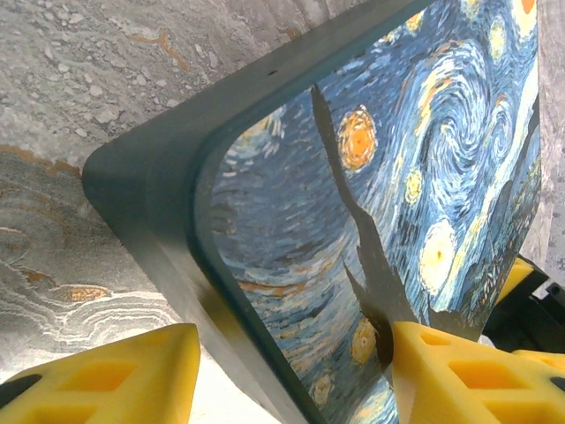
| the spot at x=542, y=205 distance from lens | 0.504 metres |
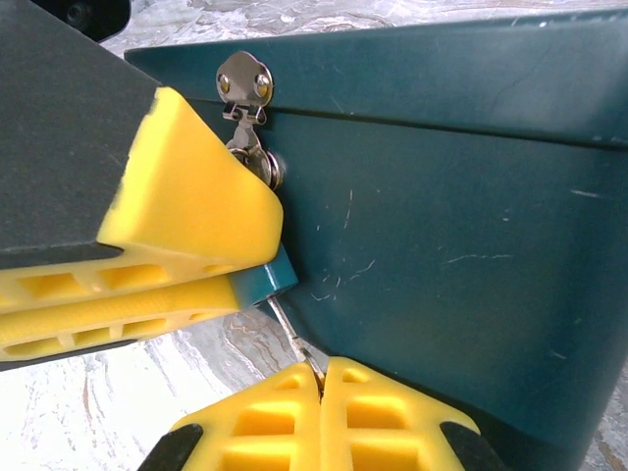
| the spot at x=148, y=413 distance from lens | 0.188 metres |
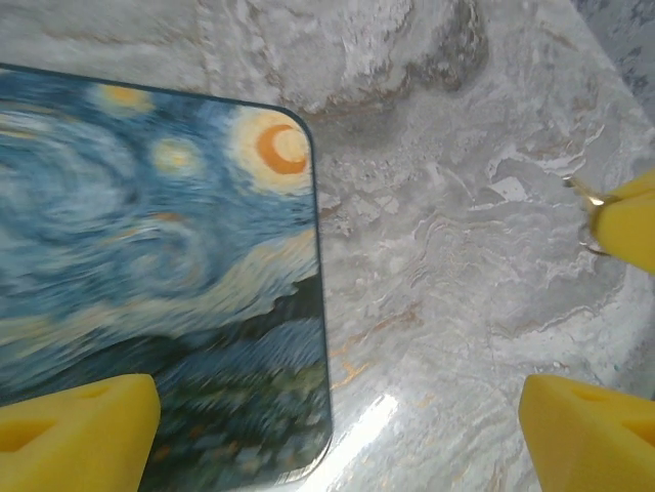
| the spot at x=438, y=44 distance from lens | 0.305 metres |
